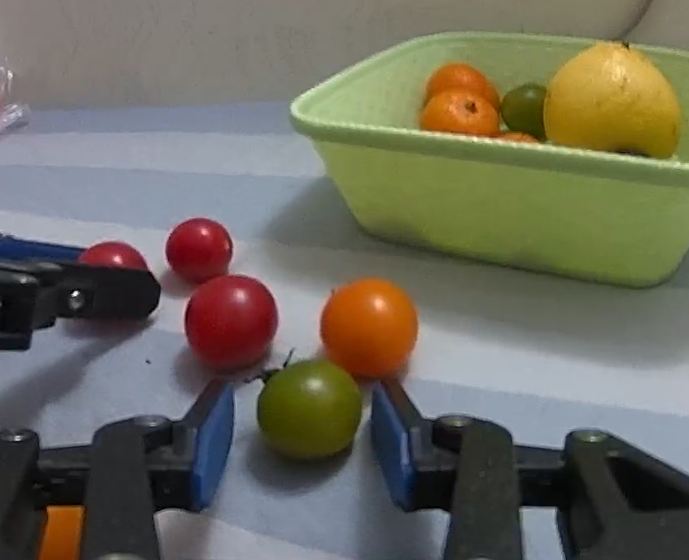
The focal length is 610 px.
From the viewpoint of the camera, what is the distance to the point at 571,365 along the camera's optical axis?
185 mm

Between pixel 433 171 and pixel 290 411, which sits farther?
pixel 433 171

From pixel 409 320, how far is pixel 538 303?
0.057 metres

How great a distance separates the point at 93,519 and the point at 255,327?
0.413 ft

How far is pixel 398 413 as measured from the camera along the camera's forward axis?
0.119 meters

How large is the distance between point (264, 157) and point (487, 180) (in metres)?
0.180

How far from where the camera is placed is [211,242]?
23.5 centimetres

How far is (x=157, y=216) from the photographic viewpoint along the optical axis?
298mm

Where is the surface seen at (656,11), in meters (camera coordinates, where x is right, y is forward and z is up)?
(0.200, 0.325, 0.164)

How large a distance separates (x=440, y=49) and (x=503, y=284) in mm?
181

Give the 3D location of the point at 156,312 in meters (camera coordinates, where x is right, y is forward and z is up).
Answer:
(-0.073, 0.233, -0.013)

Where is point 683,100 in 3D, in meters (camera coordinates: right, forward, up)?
(0.182, 0.280, 0.092)

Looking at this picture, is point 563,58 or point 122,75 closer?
point 563,58

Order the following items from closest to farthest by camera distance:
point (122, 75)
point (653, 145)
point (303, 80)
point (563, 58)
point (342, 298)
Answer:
1. point (342, 298)
2. point (653, 145)
3. point (563, 58)
4. point (303, 80)
5. point (122, 75)

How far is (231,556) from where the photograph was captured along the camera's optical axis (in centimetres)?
14.5

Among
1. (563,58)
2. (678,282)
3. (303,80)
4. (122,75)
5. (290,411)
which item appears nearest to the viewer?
(290,411)

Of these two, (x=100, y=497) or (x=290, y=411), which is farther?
(x=290, y=411)

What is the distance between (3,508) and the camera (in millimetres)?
65

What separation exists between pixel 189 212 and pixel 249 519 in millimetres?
182

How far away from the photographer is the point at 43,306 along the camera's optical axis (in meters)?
0.162

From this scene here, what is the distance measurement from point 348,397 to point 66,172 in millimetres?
302

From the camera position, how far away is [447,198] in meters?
0.214

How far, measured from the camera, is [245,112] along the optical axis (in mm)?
425
